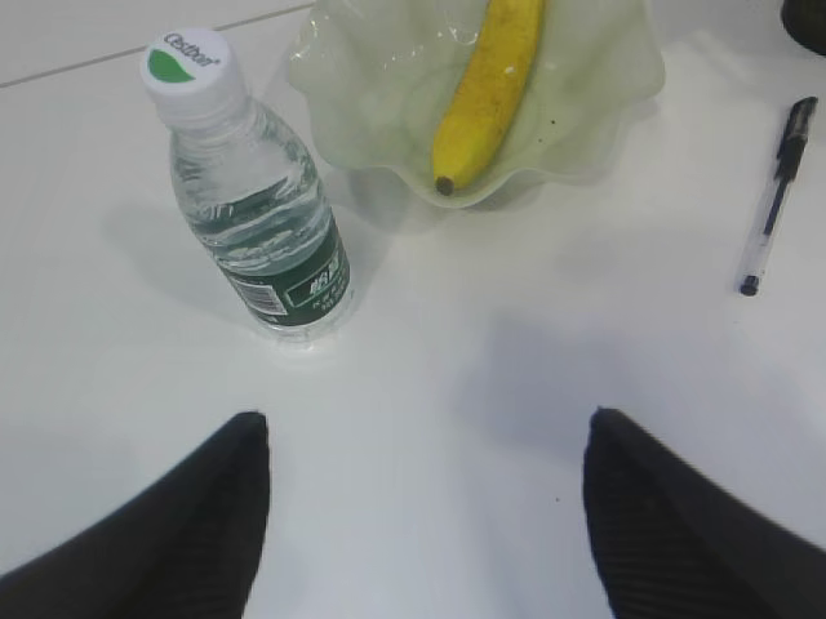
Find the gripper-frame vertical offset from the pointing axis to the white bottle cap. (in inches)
About 2.5 inches up.
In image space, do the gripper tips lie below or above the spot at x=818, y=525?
In the photo, the gripper tips are above the spot at x=818, y=525.
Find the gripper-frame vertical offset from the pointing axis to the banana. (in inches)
About 1.2 inches up.
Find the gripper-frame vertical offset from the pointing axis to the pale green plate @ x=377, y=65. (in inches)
About 2.3 inches up.
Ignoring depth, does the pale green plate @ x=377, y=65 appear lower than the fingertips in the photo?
No.
